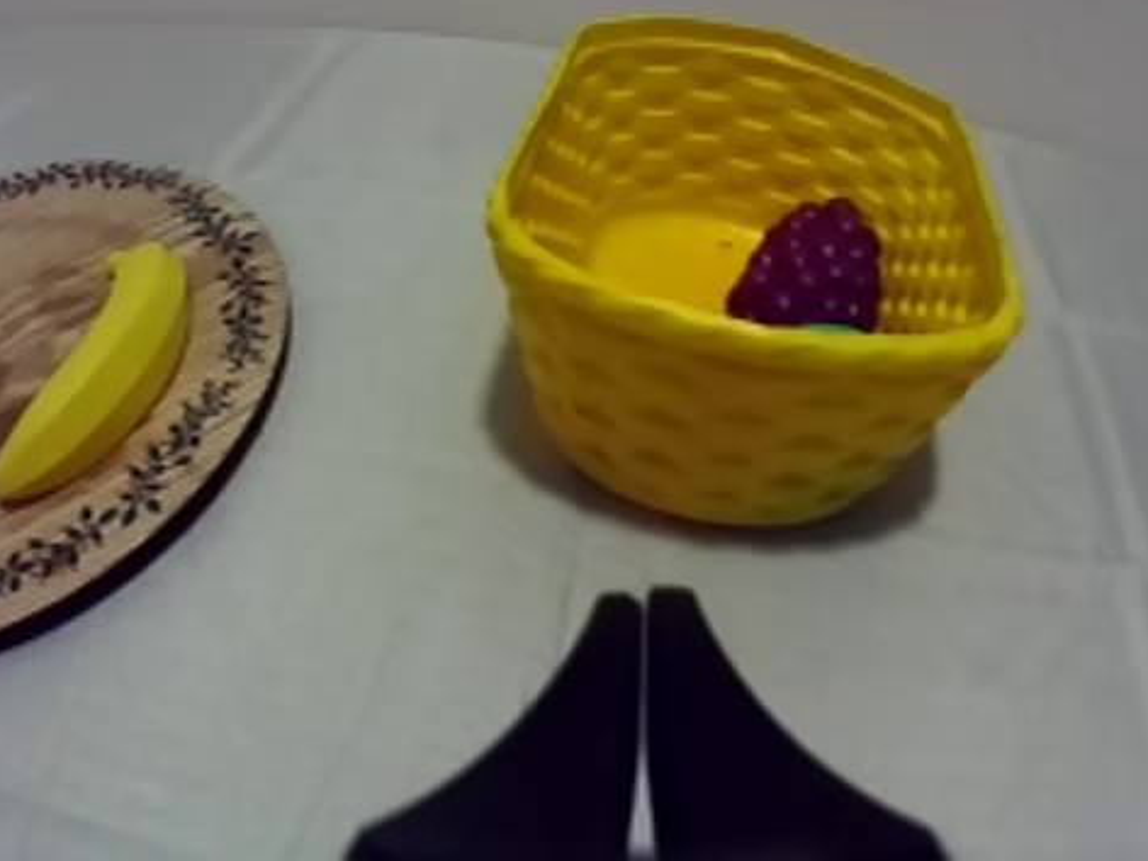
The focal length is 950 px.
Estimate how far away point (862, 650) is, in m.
0.31
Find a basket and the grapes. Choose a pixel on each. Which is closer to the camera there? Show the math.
Basket: pixel (762, 409), depth ≈ 27.9 cm
Grapes: pixel (811, 263), depth ≈ 38.4 cm
Compare the depths: 27.9 < 38.4
Closer: basket
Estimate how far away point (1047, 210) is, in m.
0.56
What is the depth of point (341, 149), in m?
0.48
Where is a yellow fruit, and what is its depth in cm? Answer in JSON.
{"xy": [103, 385], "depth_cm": 30.2}
